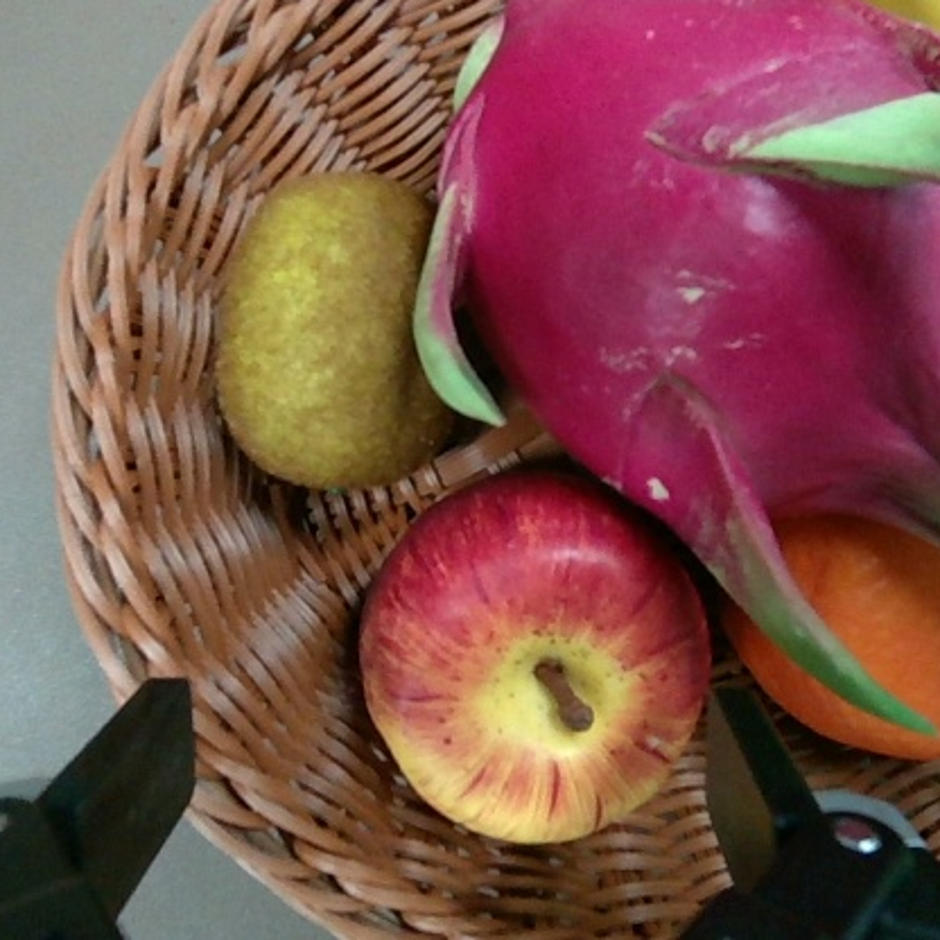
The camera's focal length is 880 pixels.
Would choosing the red apple be an error if the request was for whichever of the red apple and the orange fruit at x=918, y=618 is further left in the image?
no
If the red apple stays put and the orange fruit at x=918, y=618 is nudged so they touch, which way is the orange fruit at x=918, y=618 nudged, left or right, as the camera sees it?
left
To slide the magenta dragon fruit at x=717, y=181 toward the centre of the photo, which side of it should I push, left or right?
right
